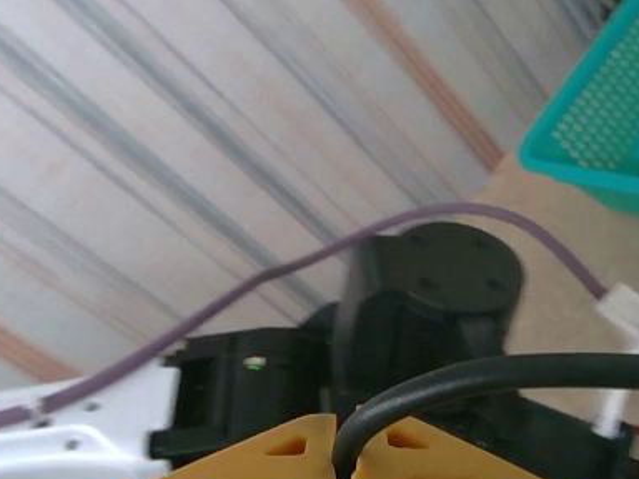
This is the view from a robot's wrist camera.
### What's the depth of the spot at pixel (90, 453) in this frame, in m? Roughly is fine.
0.28

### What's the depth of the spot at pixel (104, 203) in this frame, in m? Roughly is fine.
0.67

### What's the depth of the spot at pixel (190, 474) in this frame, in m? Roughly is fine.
0.08

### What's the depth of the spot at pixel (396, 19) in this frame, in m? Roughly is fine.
0.76

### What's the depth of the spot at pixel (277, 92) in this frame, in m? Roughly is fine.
0.72

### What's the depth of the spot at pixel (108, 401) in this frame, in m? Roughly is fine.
0.31

